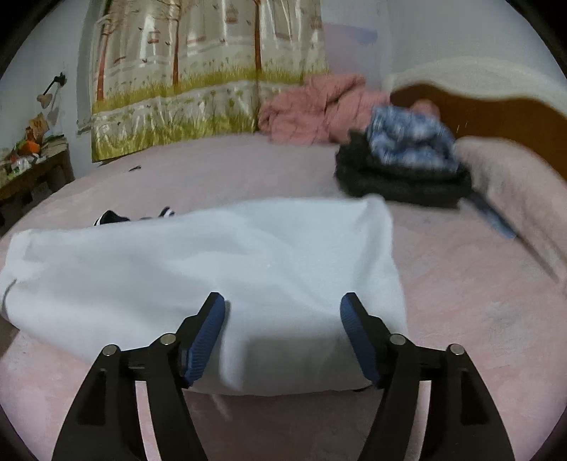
(1) In terms of depth, which comes first from the camera: point column 273, row 149 or point column 345, row 218?
Solution: point column 345, row 218
(2) Calculate the distance from point column 419, row 296 to point column 345, row 218. Give it in cm.
Solution: 10.4
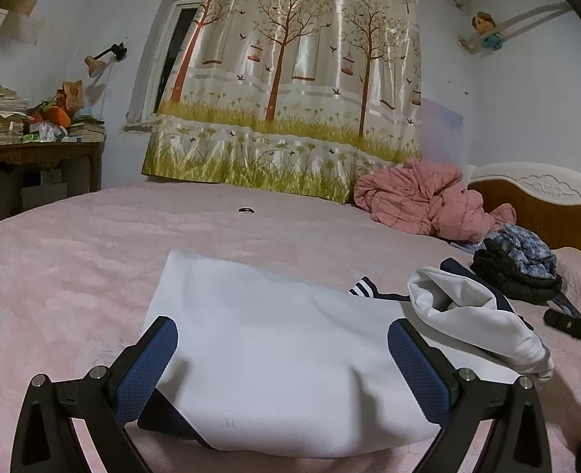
(3) In terms of depth, which comes first from the camera: point column 113, row 279 or point column 419, row 436?
Solution: point column 419, row 436
(4) Calculate the distance from point column 270, row 127 to point column 139, row 293. Give it in cm.
Solution: 117.3
